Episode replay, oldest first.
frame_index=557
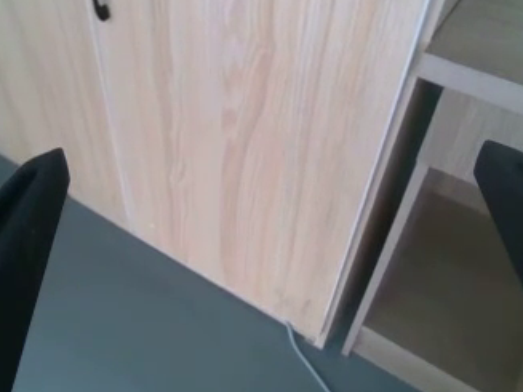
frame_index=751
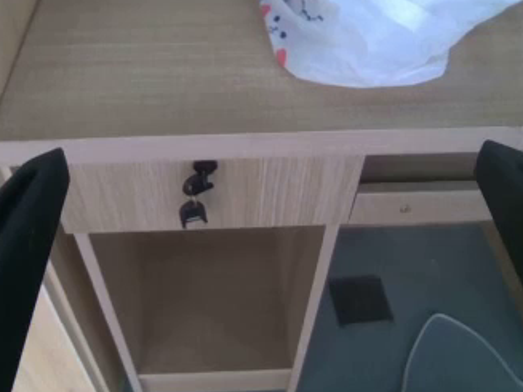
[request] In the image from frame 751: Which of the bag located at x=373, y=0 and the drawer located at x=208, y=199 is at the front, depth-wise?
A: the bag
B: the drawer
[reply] A
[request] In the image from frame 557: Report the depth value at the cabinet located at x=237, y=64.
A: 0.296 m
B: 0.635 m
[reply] B
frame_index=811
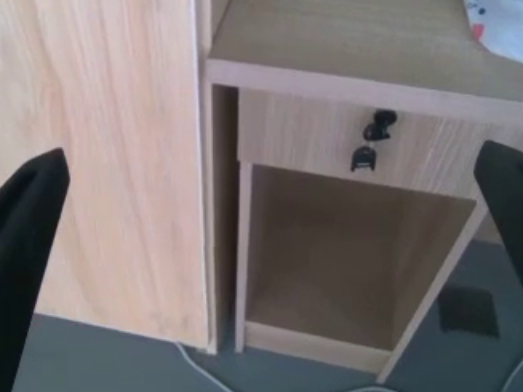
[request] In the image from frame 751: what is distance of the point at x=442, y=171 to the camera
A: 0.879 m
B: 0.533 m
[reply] B
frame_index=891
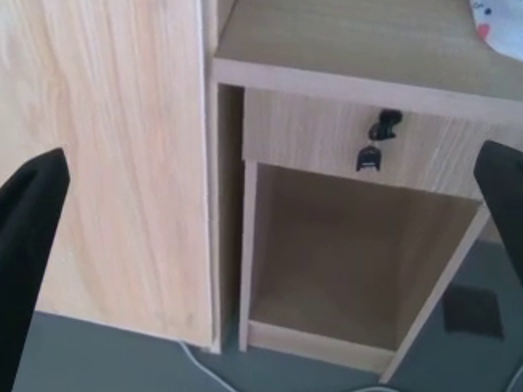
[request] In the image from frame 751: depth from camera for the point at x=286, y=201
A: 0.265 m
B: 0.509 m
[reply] B
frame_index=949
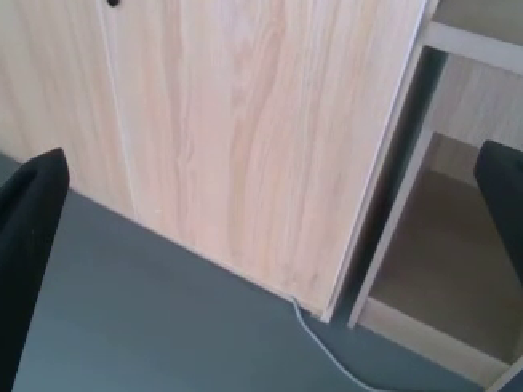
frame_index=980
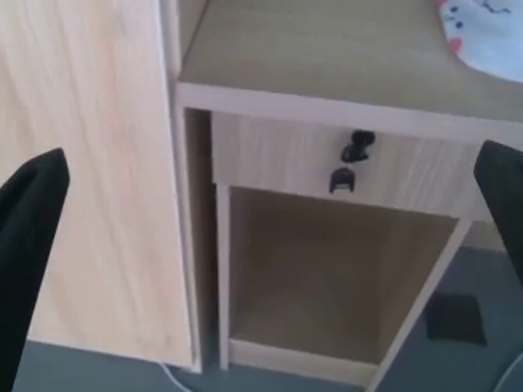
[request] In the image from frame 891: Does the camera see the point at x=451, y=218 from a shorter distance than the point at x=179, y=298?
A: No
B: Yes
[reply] B
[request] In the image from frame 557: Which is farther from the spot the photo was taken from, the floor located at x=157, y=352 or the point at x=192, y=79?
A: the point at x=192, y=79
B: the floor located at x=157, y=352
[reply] B
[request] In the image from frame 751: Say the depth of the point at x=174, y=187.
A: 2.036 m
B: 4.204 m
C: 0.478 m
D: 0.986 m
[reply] C
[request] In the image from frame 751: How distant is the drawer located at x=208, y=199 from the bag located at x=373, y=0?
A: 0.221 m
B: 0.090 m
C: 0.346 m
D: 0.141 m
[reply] A
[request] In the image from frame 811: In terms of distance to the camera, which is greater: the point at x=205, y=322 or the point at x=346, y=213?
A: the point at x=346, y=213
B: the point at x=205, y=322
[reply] A
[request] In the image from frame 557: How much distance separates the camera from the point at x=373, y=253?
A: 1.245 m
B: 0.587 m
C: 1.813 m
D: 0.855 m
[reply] D
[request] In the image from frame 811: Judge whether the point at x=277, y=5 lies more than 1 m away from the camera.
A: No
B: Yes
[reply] A
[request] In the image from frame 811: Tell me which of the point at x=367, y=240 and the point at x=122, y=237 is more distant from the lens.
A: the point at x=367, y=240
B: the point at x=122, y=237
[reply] A
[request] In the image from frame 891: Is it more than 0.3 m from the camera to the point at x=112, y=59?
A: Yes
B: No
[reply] A
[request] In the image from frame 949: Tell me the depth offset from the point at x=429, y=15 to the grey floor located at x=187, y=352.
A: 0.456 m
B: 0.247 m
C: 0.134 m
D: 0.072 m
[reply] A
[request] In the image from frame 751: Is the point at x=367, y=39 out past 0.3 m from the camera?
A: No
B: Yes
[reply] B
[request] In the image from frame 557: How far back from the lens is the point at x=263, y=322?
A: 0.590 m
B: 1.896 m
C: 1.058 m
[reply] C
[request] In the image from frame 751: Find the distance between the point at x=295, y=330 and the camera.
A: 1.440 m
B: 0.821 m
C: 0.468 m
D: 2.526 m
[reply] B
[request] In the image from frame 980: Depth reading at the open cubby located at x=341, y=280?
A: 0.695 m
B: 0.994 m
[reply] B
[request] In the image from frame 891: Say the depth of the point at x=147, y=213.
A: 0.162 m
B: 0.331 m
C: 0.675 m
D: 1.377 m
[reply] C
